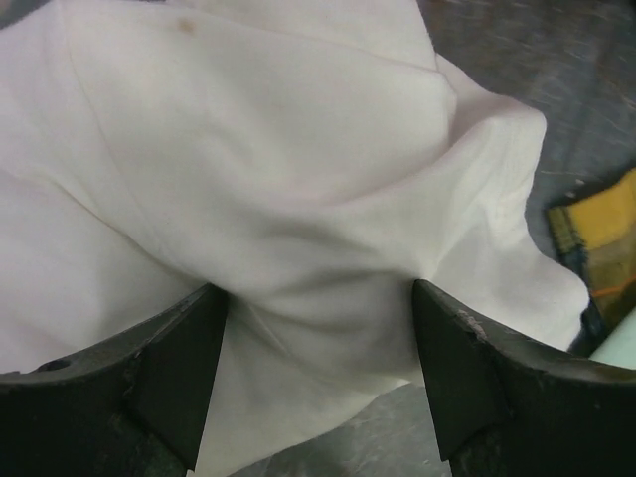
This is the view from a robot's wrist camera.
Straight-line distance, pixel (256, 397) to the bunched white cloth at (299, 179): 86 mm.
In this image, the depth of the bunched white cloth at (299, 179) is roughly 133 mm.
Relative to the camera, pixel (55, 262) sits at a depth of 134 mm.
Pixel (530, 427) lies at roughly 65 mm from the camera.
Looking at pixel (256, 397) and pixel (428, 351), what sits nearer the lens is pixel (428, 351).
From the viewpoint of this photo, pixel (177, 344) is 97 mm away.
